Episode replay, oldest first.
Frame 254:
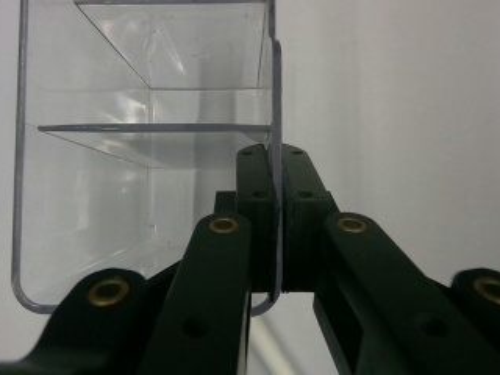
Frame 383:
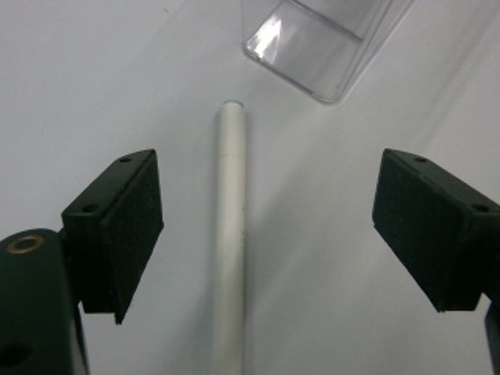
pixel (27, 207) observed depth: 16.9 cm
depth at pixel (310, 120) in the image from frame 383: 17.8 cm
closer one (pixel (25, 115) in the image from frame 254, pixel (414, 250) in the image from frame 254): Pixel (25, 115) in the image from frame 254
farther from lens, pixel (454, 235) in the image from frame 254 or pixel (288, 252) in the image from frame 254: Pixel (454, 235) in the image from frame 254
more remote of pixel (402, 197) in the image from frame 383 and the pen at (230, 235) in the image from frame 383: The pen at (230, 235) in the image from frame 383
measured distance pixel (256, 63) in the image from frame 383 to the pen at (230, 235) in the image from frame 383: 9.7 cm
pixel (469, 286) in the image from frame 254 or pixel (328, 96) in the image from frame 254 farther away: Pixel (328, 96) in the image from frame 254
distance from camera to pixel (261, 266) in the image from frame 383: 16.0 cm
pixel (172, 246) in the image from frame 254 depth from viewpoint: 20.7 cm
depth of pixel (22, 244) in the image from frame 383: 7.1 cm
